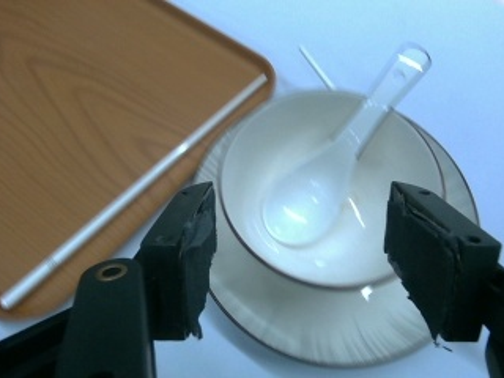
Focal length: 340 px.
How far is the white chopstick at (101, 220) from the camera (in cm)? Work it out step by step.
Real span ≈ 24.7 cm
Edges: (2, 305), (267, 79)
Apparent span = √((267 - 2)² + (305 - 79)²) = 348 px
Distance = focal length × real span / apparent span = 340 × 24.7 / 348 = 24.1 cm
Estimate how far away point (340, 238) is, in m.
0.217
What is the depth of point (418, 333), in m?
0.190
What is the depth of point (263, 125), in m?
0.204
